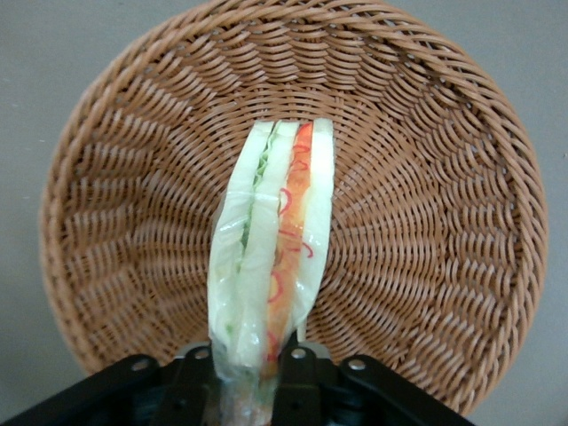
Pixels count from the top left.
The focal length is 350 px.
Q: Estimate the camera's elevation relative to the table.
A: about 24.8 cm
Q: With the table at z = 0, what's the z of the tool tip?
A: about 9.6 cm
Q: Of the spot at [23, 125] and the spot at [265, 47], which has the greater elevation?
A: the spot at [265, 47]
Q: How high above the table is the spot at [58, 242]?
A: about 5.5 cm
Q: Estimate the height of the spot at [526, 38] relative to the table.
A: about 0.0 cm
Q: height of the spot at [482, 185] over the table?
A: about 4.1 cm
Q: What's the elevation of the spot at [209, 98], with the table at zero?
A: about 1.6 cm
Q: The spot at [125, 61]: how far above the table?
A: about 5.8 cm
